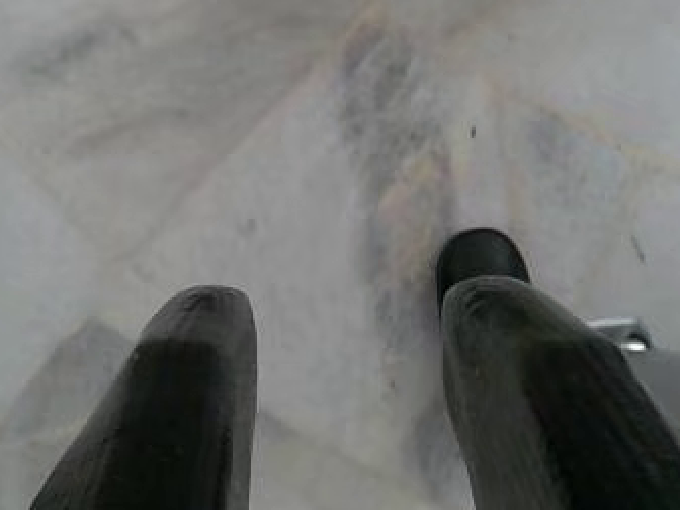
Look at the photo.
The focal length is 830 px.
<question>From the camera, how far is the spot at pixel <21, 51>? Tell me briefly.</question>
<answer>The range from the camera to the spot at pixel <21, 51> is 690 millimetres.</answer>
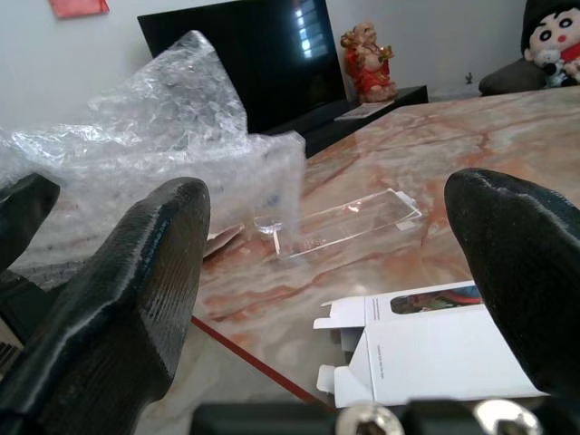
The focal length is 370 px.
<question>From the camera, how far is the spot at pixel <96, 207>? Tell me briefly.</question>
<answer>The range from the camera to the spot at pixel <96, 207> is 173 millimetres.</answer>
